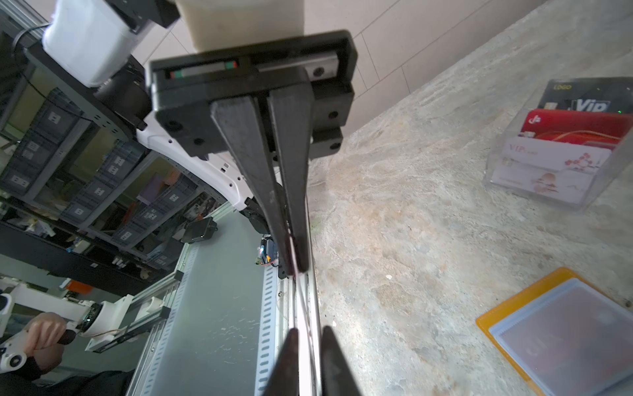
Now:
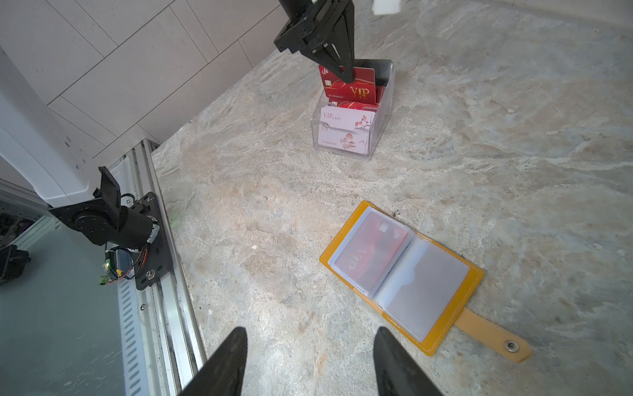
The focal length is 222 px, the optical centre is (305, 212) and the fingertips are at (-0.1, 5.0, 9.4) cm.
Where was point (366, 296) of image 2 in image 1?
out of view
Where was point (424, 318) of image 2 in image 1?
out of view
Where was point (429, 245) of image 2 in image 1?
out of view
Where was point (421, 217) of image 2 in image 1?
out of view
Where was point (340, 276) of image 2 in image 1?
[507, 355]
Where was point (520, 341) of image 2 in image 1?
out of view
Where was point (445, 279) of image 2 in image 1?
out of view
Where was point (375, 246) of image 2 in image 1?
[584, 340]
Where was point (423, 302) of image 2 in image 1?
out of view
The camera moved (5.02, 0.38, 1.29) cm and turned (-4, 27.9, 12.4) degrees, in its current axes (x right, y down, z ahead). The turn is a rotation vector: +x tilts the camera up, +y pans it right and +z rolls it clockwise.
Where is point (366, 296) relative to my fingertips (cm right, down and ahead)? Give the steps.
Same point in image 1: out of view, so can't triangulate
Depth by eye ≈ 27.0 cm
Right of the camera ≈ 7.4 cm
Down from the camera ≈ 9.5 cm
From the fingertips = (right, down, depth) − fingertips = (7.4, 9.5, 27.0) − (-0.1, 5.0, 9.4) = (7.5, 4.5, 17.6) cm
Would closing now pinch that exact spot? no
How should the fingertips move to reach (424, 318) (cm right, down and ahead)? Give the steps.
Same point in image 1: out of view, so can't triangulate
Depth by eye ≈ 24.4 cm
Right of the camera ≈ 13.1 cm
Down from the camera ≈ 10.8 cm
From the fingertips = (right, down, depth) − fingertips = (13.1, 10.8, 24.4) − (-0.1, 5.0, 9.4) = (13.2, 5.8, 15.0) cm
Would closing now pinch that exact spot? no
